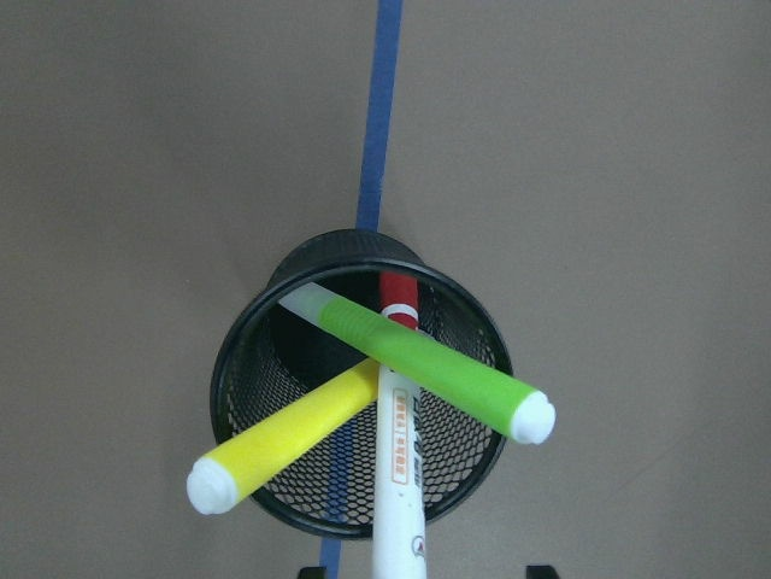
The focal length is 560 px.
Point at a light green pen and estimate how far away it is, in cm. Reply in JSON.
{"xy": [518, 410], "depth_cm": 13.4}
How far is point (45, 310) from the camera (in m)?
0.25
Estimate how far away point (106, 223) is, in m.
0.24
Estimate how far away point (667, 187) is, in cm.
26.0
